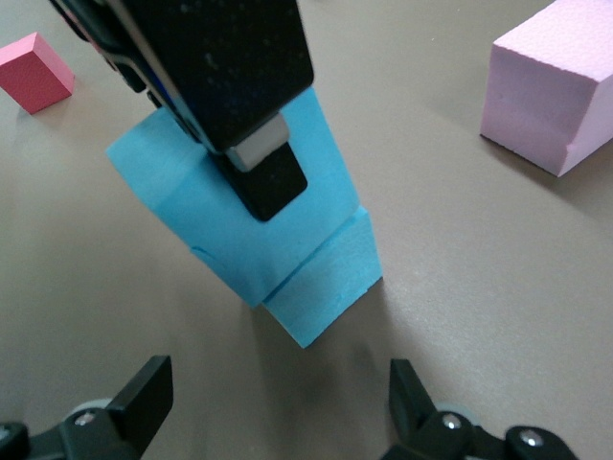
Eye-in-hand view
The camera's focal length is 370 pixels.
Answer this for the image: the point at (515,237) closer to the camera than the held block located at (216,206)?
No.
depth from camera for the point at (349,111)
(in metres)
Roughly 0.300 metres.
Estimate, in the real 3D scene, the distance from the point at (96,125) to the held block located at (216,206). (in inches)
Roughly 14.6 inches.
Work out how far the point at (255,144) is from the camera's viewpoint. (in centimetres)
Roughly 9.8 centimetres.
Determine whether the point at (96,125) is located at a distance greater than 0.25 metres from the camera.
Yes.
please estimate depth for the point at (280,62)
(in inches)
Roughly 3.3 inches.
